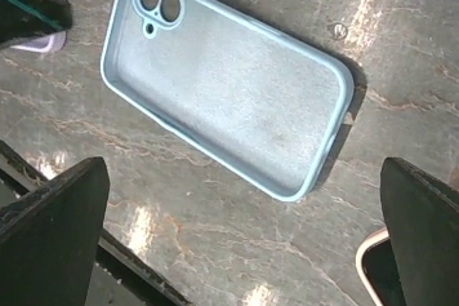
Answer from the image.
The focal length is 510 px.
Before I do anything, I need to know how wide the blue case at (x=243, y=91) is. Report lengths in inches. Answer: Close to 3.0 inches.
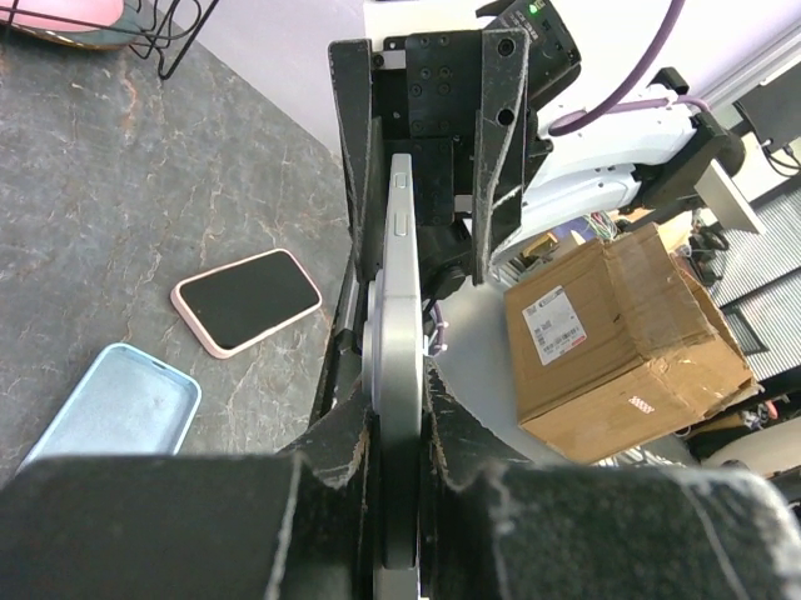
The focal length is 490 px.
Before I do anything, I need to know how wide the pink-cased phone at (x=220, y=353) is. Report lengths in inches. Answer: Close to 3.1 inches.
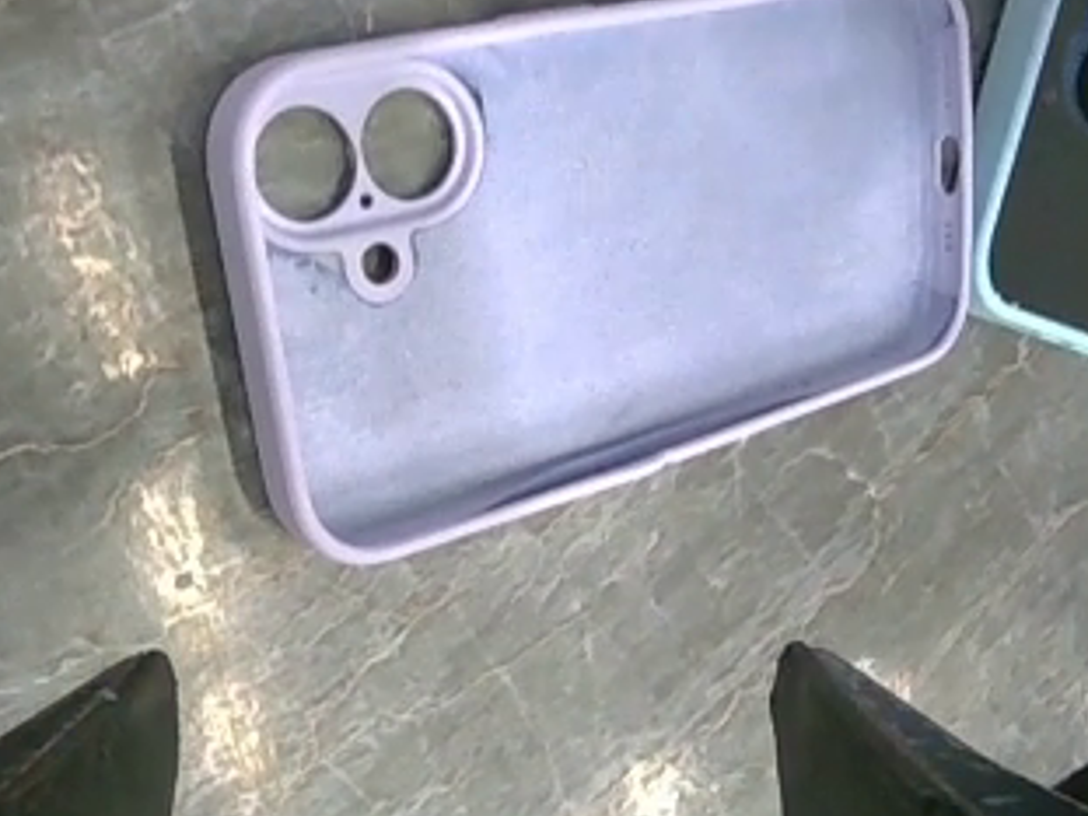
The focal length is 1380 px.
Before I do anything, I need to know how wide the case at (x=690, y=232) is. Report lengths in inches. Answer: Close to 3.0 inches.
